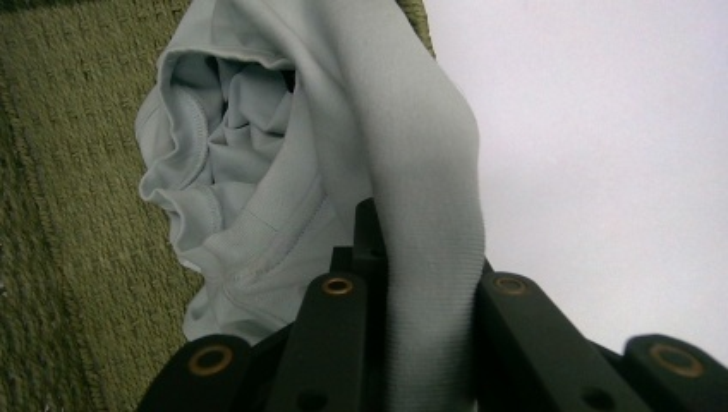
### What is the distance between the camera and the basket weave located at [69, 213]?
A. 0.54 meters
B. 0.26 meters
B

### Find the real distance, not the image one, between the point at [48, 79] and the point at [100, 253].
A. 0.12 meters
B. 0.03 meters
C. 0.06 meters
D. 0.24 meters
A

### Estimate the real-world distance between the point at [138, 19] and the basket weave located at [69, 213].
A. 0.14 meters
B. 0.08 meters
A

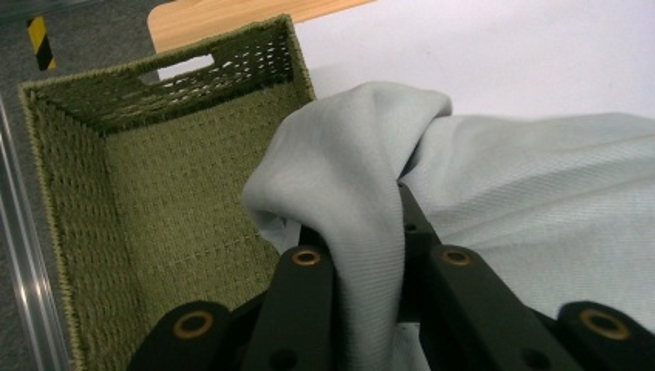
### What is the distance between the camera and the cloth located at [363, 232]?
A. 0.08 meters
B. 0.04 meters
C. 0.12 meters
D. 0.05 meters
A

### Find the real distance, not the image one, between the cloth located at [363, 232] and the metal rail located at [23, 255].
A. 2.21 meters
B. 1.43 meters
B

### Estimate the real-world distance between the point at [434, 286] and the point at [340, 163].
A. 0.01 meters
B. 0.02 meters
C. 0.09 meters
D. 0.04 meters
D

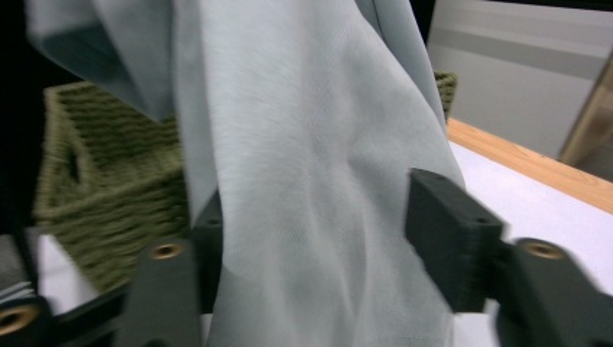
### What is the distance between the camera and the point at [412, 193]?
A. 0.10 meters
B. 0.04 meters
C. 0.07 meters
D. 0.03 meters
A

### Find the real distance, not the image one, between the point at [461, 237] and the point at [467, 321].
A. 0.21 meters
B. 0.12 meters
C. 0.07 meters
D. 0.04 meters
A

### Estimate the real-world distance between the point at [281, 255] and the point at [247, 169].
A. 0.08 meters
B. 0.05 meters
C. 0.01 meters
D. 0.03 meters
D

